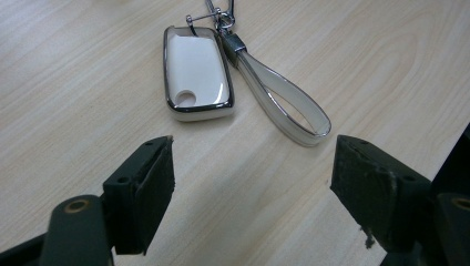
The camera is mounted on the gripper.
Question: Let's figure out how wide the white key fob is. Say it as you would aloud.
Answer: Four centimetres

